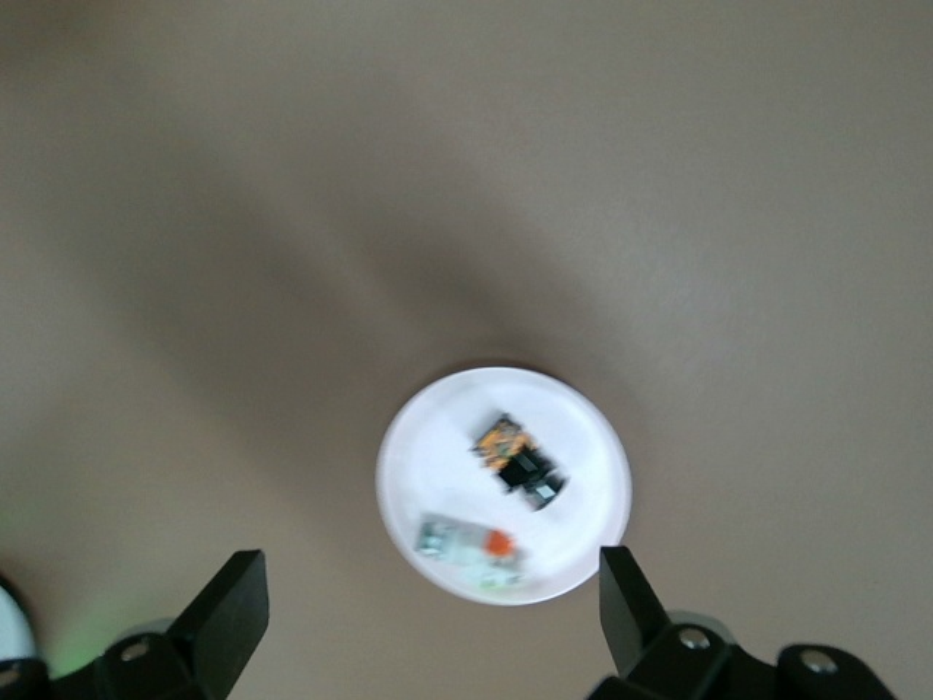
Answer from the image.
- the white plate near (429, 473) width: 19 cm.
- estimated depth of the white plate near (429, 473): 44 cm.
